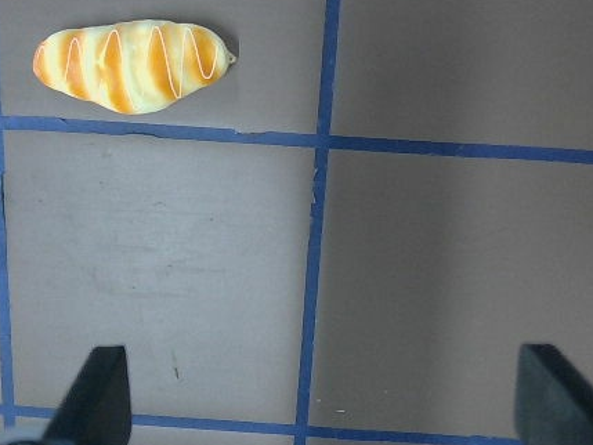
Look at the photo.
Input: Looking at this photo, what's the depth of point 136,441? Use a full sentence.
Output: Along the camera's viewing axis, point 136,441 is 53.9 cm out.
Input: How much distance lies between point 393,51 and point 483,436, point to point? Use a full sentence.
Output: The direct distance between point 393,51 and point 483,436 works out to 31.6 cm.
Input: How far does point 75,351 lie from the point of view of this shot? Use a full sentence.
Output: By my estimate, point 75,351 is 51.7 cm from the camera.
